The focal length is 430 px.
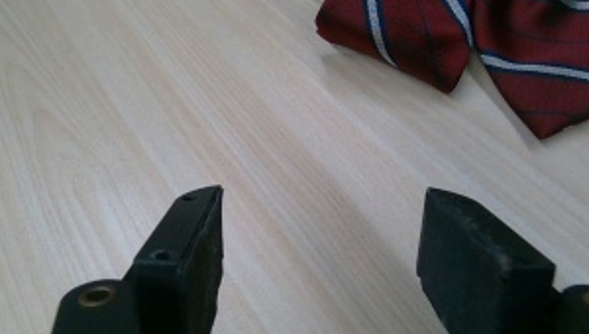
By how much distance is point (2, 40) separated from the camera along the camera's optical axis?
25.0cm

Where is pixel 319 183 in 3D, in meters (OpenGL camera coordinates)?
(0.010, -0.007, -0.180)

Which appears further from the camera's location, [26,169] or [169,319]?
[26,169]

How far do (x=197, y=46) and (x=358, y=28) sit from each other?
8.7cm

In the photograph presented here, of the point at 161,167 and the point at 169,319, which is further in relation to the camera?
the point at 161,167

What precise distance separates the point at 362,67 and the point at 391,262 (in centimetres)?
8.8

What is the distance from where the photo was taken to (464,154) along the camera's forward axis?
0.173 metres

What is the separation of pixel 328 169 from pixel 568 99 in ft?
0.309

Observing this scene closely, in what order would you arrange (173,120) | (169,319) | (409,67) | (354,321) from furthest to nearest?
(173,120), (409,67), (354,321), (169,319)

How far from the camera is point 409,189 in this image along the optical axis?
6.76 inches

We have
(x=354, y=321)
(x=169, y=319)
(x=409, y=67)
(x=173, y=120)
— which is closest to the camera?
(x=169, y=319)

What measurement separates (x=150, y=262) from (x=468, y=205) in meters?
0.065

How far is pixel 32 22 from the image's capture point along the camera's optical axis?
9.87 inches

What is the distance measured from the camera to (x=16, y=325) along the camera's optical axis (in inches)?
7.13

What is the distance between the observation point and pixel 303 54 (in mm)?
205

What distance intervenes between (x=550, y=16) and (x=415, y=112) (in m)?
0.067

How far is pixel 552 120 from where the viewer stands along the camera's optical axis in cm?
16.3

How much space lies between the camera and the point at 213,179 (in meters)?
0.190

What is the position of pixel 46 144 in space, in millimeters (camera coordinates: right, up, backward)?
(-128, 12, -215)

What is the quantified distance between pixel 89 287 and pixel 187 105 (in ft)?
0.492

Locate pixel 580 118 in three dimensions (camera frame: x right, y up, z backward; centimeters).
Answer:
(10.6, 1.8, -16.2)

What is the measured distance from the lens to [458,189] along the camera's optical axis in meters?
0.168

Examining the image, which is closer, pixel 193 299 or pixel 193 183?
pixel 193 299
